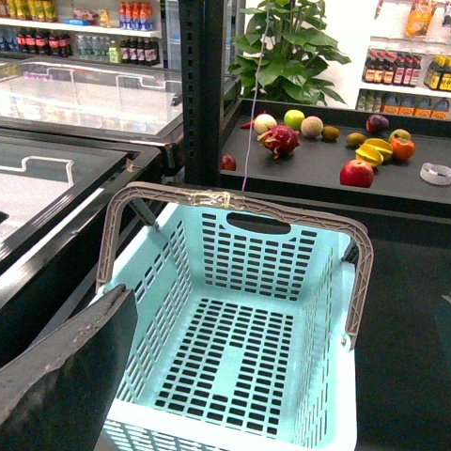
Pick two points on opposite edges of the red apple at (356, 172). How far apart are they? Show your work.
Physical size ≈ 9.0 cm
Opposite edges: (341, 171), (373, 175)
Size in pixels = √((373 − 341)² + (175 − 171)²) = 32 px
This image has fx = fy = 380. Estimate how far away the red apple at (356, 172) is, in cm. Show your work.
Distance from the camera = focal length × physical size ÷ size in pixels = 380 × 9.0 ÷ 32 = 106.9 cm
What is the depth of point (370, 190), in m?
0.97
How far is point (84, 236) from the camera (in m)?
0.61
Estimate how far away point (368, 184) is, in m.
1.09
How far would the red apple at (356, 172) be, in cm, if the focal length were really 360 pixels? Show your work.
Distance from the camera = focal length × physical size ÷ size in pixels = 360 × 9.0 ÷ 32 = 101.2 cm
